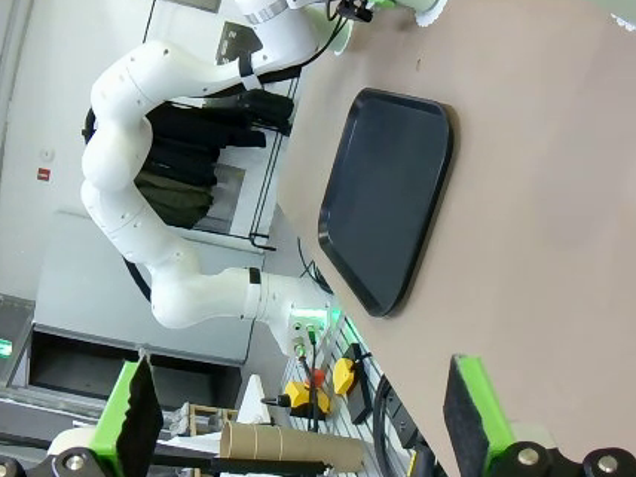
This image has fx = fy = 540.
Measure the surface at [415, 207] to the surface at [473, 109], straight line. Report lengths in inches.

5.3 in.

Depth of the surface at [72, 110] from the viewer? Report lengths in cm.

404.9 cm.

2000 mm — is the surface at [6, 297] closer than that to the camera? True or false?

False.

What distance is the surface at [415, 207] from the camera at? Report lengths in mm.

614 mm.

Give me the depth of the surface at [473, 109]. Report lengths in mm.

540 mm.

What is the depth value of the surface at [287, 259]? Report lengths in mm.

4199 mm.

